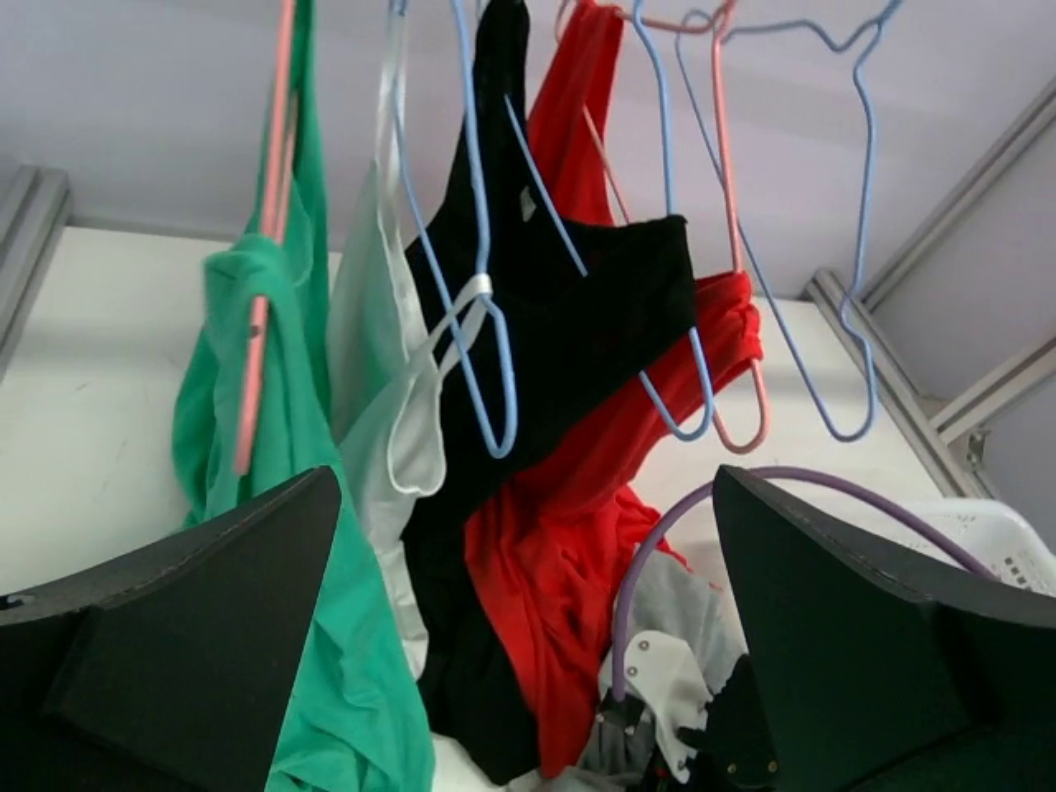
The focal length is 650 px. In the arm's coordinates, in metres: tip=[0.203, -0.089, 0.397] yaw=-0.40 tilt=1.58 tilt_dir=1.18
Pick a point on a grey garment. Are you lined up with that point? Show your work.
Grey garment: at (677, 603)
Where the gripper would land if it went straight down: (392, 771)
Error right in the picture ~ 0.201 m
Error up in the picture ~ 0.123 m
Picture right, in the arm's axes = (cos(yaw), sin(yaw)) = (cos(-0.40), sin(-0.40)) = (0.921, -0.389)
Picture up, in the arm's axes = (-sin(yaw), cos(yaw)) = (0.389, 0.921)
Move = error right * picture right + error up * picture up = 0.201 * (0.921, -0.389) + 0.123 * (0.389, 0.921) = (0.233, 0.035) m
Target = tip + move = (0.203, -0.089) + (0.233, 0.035) = (0.436, -0.054) m
Distance to move = sqrt(0.233**2 + 0.035**2) = 0.236 m
Lined up (within 0.02 m)? 0.236 >= 0.02, so no
